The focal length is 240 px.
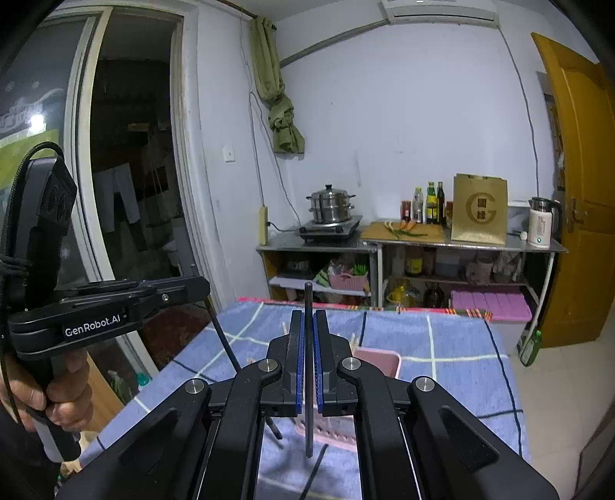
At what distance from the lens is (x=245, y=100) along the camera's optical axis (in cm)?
122.7

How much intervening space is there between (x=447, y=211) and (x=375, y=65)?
108.9cm

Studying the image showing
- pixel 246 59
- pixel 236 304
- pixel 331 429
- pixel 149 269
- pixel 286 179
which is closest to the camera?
pixel 331 429

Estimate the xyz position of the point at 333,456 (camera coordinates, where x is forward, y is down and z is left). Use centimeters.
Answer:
(25.9, 29.6, -4.2)

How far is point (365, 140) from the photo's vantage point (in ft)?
4.592

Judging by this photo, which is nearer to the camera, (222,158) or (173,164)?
(222,158)

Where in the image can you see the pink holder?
(379, 360)

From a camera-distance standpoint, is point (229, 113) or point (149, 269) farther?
point (149, 269)

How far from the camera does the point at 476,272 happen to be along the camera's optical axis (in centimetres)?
118.9

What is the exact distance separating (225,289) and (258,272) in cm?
25.4

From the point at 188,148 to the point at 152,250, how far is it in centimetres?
266.3

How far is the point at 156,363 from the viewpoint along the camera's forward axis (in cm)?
138.2

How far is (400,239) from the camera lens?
1095 millimetres

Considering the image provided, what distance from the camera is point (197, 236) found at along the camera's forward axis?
1225 mm

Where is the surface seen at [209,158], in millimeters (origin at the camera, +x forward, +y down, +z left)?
(1098, -528, 508)

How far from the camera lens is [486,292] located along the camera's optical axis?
114.9 centimetres

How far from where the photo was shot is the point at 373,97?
1.254 metres

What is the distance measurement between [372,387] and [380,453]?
25 mm
